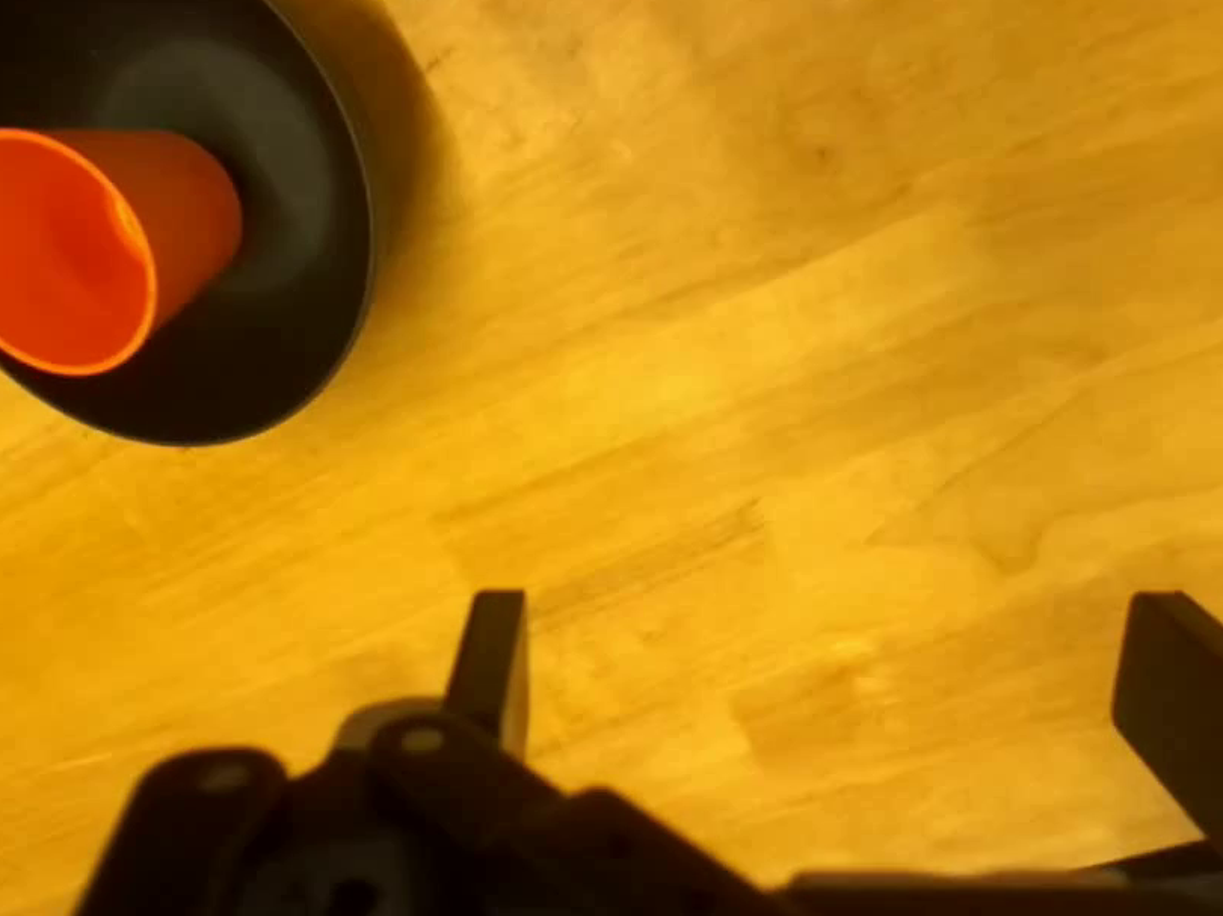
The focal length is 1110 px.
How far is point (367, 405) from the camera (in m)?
0.458
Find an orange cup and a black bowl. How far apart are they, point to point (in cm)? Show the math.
Orange cup: at (85, 219), depth ≈ 42.0 cm
Black bowl: at (38, 46), depth ≈ 38.7 cm
Offset across the image ≈ 5.2 cm
Depth offset = 42.0 - 38.7 = 3.3 cm
Straight-line distance = sqrt(offset across the image^2 + depth offset^2) = sqrt(5.2^2 + 3.3^2) = 6.2 cm
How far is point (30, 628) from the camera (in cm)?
54.2
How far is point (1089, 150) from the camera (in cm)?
37.3
